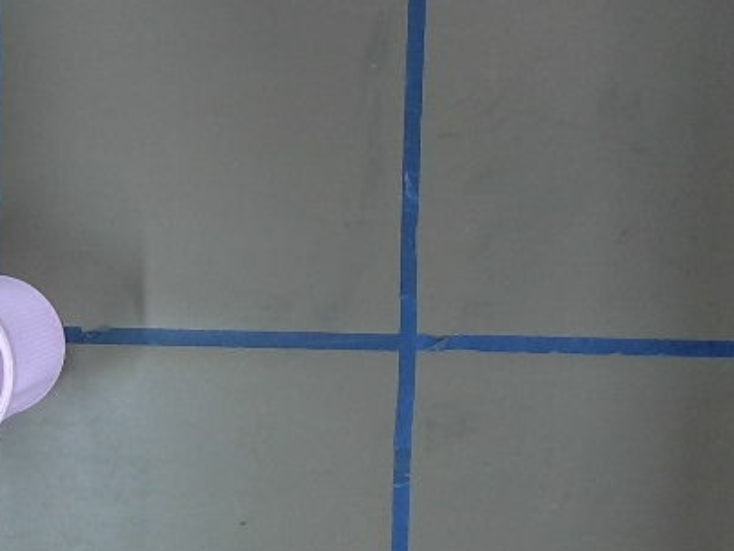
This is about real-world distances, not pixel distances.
Measured point to point, the spot at pixel (597,443) and the spot at pixel (459,75) are 23.0 cm apart.
Measured point to point, the spot at pixel (566,479) and the spot at pixel (254,276) are 21.9 cm apart.
Measured point to point, the spot at pixel (89,339) and the spot at pixel (691,4) are 39.7 cm apart.
The photo places the spot at pixel (89,339) at a depth of 48.2 cm.
From the viewpoint of this photo, the spot at pixel (566,479) is 50.4 cm away.
